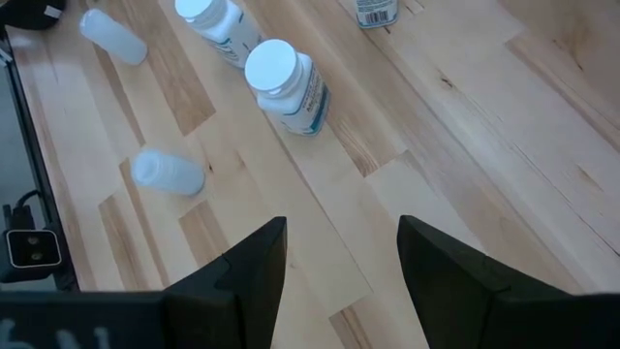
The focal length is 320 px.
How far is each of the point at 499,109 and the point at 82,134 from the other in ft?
1.492

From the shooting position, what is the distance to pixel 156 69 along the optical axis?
1.212 feet

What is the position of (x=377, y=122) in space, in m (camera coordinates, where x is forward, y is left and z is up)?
(0.276, -0.054, 0.048)

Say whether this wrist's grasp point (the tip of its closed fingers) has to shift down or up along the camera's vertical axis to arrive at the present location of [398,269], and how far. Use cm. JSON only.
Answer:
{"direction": "down", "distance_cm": 5.3}

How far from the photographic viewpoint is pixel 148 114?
0.359 metres

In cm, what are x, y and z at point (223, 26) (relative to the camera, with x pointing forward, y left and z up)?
(26.8, 7.9, 12.9)

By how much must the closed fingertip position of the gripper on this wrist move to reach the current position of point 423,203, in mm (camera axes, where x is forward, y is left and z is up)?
(142, -76, -1)

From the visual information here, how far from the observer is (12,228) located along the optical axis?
326 mm

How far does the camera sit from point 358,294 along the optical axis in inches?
9.97

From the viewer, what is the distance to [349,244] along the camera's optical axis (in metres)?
0.263

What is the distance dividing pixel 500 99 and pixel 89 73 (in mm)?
473

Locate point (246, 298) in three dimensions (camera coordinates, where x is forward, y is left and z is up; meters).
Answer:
(0.064, 0.014, -0.024)

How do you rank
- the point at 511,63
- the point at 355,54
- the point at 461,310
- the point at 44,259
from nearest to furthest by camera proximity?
the point at 461,310 < the point at 511,63 < the point at 355,54 < the point at 44,259

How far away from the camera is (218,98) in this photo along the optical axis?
33.3 centimetres

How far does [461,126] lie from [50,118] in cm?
49.3

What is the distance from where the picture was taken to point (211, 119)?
1.084ft

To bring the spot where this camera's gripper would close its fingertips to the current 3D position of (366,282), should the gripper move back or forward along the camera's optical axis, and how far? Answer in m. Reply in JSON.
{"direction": "forward", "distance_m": 0.144}

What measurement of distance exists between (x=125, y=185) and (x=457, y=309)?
37.1 cm

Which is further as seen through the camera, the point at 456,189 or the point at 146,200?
the point at 146,200

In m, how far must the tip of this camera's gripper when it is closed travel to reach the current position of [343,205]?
0.162

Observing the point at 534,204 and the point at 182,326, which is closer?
the point at 182,326

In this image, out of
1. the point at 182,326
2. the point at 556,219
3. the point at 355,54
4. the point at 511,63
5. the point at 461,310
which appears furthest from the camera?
the point at 355,54

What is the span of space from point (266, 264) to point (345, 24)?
28.7cm

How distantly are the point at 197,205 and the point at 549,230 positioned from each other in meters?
0.300

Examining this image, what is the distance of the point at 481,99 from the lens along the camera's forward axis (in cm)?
25.3

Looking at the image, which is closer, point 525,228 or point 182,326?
point 182,326

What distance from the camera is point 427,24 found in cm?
27.9
